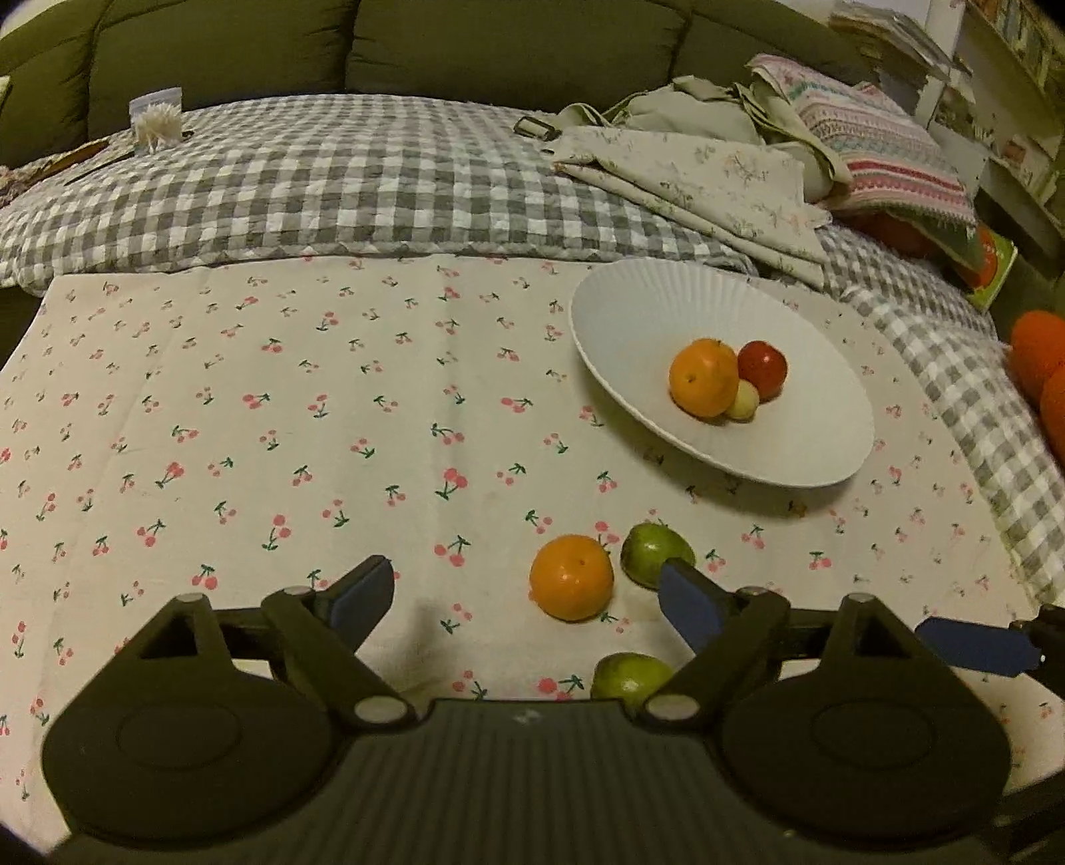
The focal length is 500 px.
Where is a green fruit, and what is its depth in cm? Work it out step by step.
Location: (649, 545)
Edges: (624, 571), (680, 535)
Apparent size = √((680 - 624)² + (571 - 535)²) = 67 px
True size ≈ 2.9 cm
Depth = focal length · true size / apparent size = 500 · 2.9 / 67 = 21.6 cm
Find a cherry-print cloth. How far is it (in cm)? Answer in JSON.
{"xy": [234, 434], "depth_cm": 23.5}
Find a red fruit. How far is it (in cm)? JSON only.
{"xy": [763, 364], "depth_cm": 29.2}
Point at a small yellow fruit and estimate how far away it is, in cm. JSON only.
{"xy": [745, 404], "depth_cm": 28.2}
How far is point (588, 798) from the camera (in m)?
0.043
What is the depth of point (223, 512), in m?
0.204
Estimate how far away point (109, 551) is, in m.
0.174
